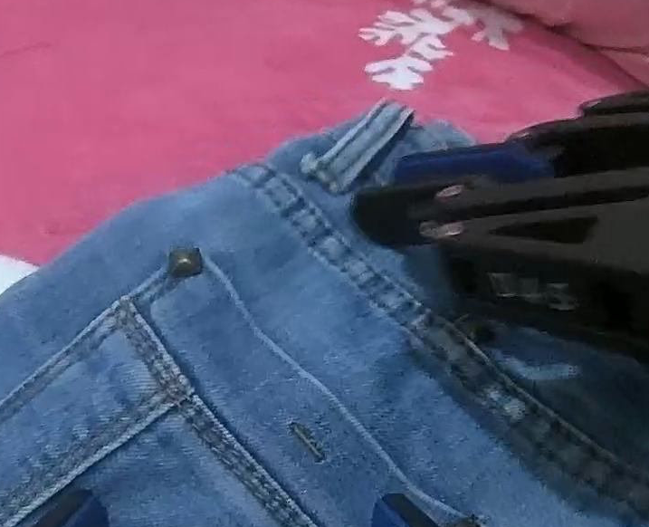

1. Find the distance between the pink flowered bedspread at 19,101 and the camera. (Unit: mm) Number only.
308
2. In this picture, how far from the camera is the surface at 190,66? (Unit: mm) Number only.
335
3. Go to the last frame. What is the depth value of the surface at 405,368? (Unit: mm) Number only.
178
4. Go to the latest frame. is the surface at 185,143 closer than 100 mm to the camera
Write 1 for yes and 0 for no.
0
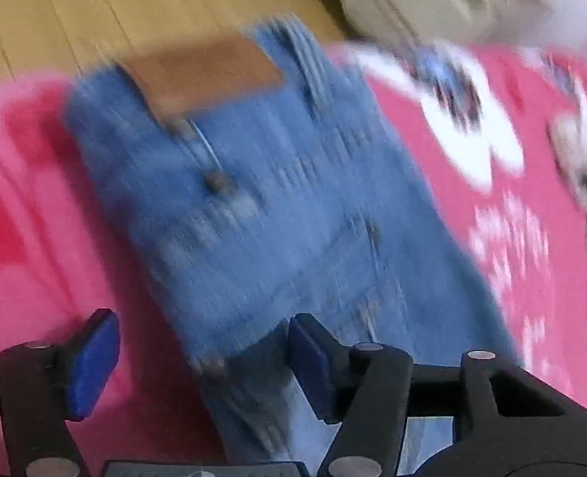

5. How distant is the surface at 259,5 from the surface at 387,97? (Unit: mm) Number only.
1011
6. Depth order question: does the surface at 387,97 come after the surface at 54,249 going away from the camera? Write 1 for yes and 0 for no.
1
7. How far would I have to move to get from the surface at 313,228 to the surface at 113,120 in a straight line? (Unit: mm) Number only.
81
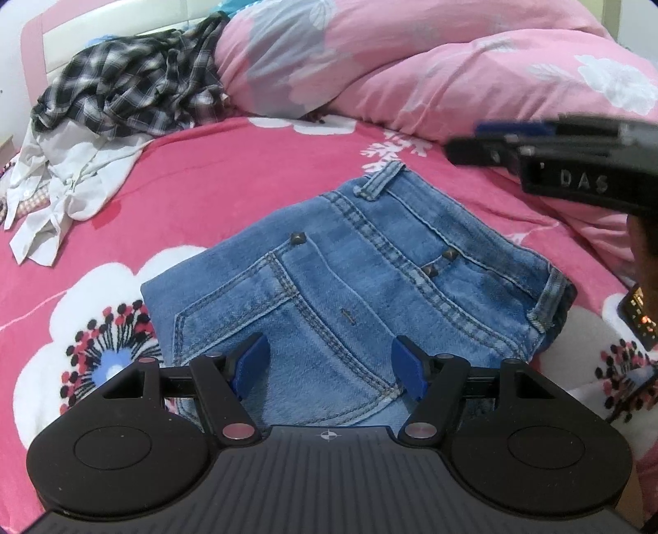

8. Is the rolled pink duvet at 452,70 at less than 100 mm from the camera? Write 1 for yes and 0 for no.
0
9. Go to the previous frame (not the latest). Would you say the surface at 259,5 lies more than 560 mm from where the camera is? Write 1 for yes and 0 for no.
1
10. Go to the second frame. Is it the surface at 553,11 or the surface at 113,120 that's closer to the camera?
surface at 113,120
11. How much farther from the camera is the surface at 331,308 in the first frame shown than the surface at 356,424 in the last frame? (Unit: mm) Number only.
54
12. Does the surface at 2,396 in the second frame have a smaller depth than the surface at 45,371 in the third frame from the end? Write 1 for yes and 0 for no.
1
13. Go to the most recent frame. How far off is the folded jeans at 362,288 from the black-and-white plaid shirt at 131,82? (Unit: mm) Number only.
535
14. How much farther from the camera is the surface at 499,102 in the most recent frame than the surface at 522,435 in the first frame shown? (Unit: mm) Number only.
94
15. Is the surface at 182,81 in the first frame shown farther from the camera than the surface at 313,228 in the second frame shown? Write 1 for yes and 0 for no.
1
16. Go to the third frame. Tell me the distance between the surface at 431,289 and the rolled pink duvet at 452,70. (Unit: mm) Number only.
267
